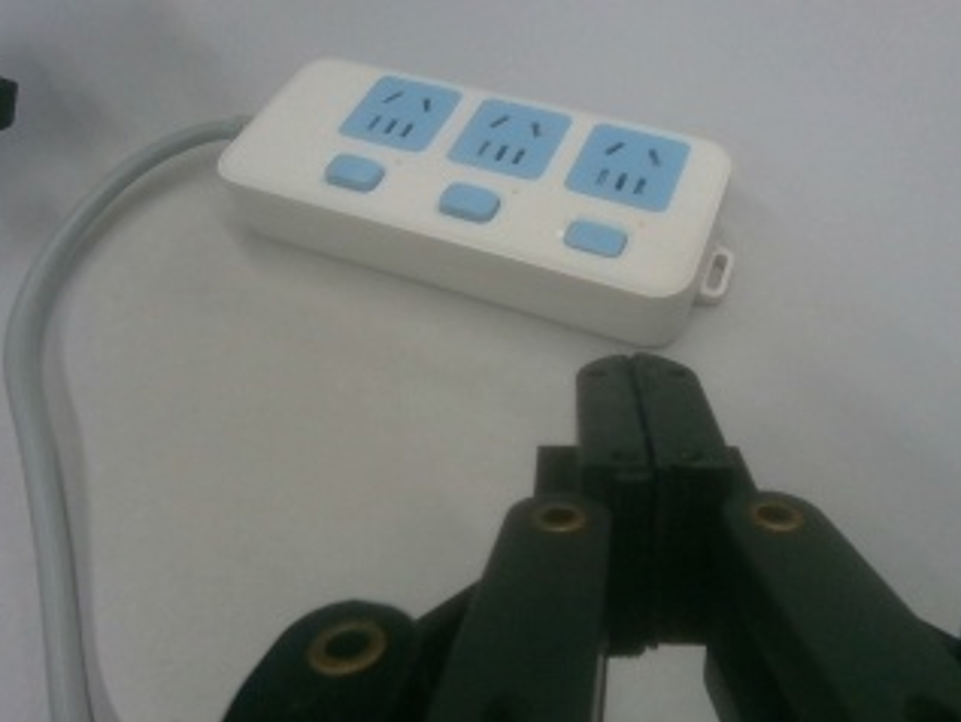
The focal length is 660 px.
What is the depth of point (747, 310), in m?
0.222
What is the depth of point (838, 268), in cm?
23.1
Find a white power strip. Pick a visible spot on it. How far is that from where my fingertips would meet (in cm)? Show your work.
Where the fingertips would meet: at (624, 402), depth ≈ 11.2 cm
White power strip: at (538, 204), depth ≈ 20.8 cm
Ahead = object depth - fingertip depth = 20.8 - 11.2 = 9.6 cm
Right of the fingertips ≈ -1.9 cm
Down from the fingertips ≈ -5.7 cm
Total distance = √(ahead² + right² + down²) = √(9.6² + (-1.9)² + (-5.7)²) = 11.3 cm
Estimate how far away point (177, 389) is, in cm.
21.0
